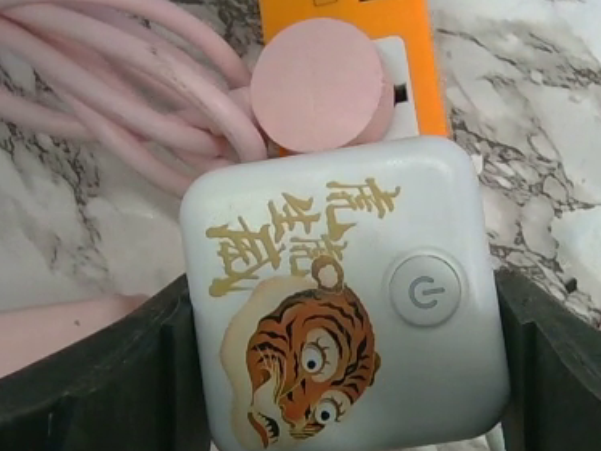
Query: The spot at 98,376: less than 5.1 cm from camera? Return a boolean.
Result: False
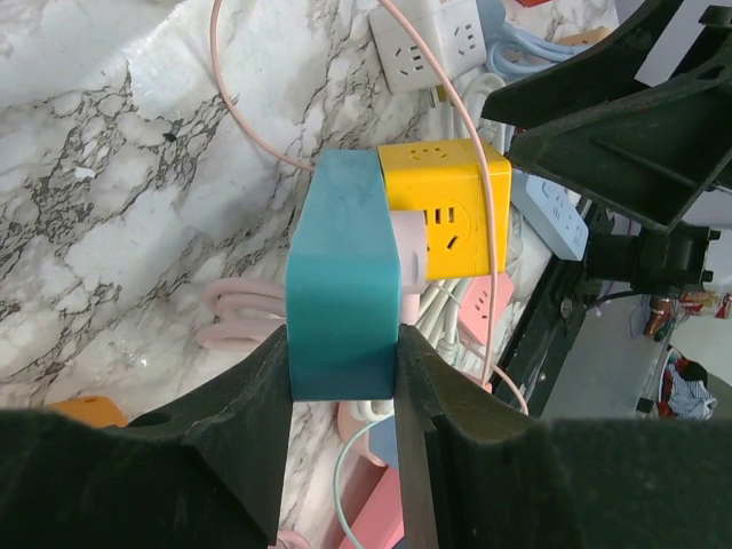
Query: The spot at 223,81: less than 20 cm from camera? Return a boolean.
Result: False
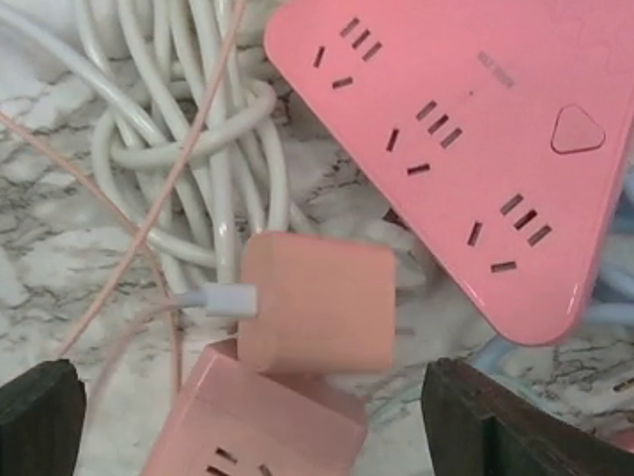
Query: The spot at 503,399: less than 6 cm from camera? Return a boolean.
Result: False
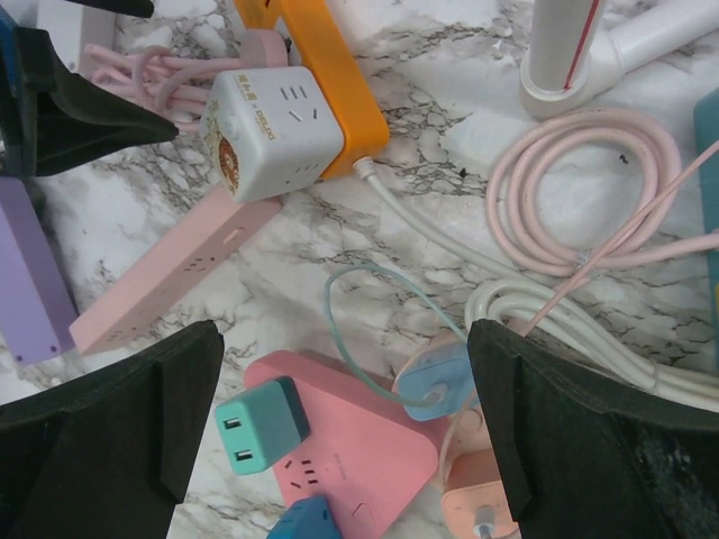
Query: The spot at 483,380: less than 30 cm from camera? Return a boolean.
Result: True
